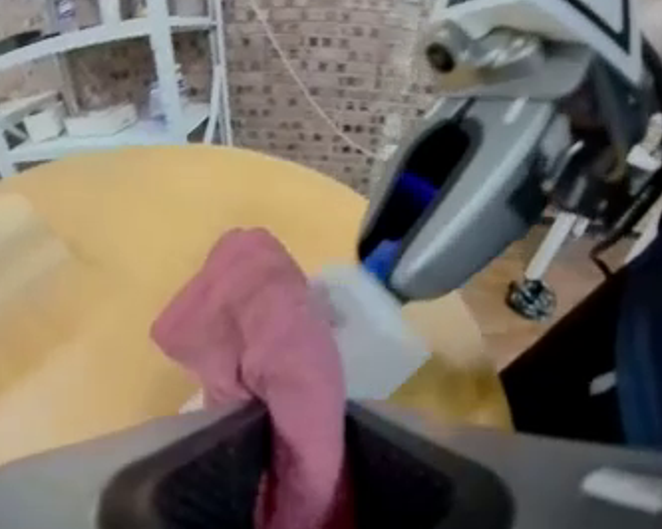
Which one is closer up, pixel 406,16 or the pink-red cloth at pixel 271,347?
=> the pink-red cloth at pixel 271,347
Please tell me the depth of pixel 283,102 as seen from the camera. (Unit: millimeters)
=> approx. 1276 mm
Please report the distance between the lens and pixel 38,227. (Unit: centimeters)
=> approx. 22.1 cm
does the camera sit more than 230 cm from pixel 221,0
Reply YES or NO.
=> NO
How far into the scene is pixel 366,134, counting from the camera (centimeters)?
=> approx. 140.1 cm
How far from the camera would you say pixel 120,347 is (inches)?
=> approx. 8.5 in
